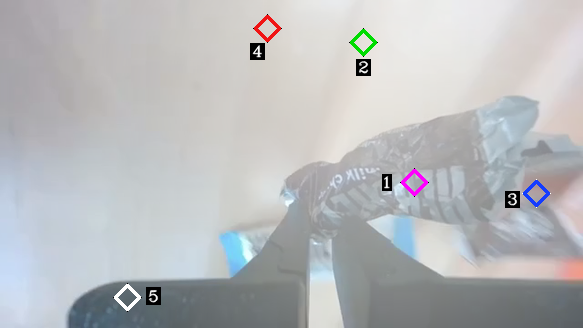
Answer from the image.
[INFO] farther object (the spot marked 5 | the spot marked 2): The spot marked 2.
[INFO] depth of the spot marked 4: 0.10 m.
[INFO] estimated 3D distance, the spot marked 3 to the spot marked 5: 0.17 m.
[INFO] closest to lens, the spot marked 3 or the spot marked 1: The spot marked 1.
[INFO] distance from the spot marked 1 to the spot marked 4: 0.07 m.
